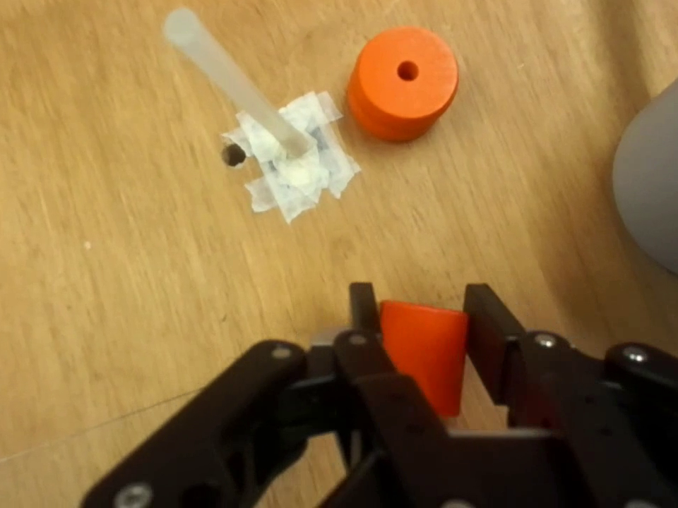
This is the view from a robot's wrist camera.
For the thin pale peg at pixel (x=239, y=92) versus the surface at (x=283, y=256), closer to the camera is the thin pale peg at pixel (x=239, y=92).
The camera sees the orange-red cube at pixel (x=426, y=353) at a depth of 15.9 cm.
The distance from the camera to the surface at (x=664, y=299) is 19.7 cm.
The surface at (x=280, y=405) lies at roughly 11.1 cm from the camera.
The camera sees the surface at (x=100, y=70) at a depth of 20.1 cm.
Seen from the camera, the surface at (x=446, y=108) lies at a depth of 18.8 cm.
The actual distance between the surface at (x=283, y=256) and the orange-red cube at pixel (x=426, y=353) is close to 6.6 cm.
